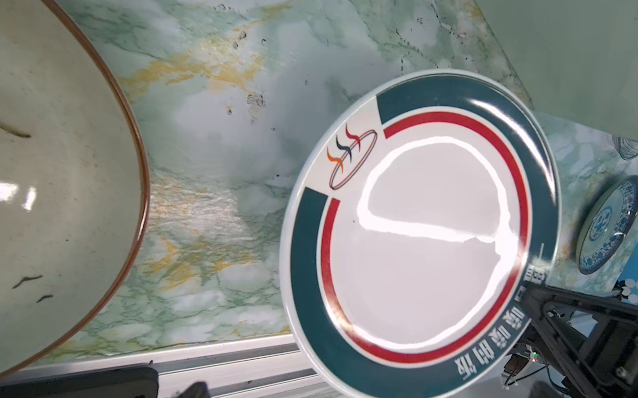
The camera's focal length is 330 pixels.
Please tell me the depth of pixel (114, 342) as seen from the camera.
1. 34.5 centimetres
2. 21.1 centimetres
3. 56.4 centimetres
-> 2
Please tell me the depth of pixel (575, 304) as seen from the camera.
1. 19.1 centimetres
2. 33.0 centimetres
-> 1
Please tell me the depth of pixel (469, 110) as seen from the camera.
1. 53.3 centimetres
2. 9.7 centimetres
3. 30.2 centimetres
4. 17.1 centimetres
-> 4
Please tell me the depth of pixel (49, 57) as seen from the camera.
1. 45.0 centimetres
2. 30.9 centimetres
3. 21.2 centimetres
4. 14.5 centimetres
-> 4
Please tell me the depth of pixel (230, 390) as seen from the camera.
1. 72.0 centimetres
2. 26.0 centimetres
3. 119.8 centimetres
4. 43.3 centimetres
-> 2
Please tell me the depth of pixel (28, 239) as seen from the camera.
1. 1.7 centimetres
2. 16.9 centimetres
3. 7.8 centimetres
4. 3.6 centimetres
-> 2
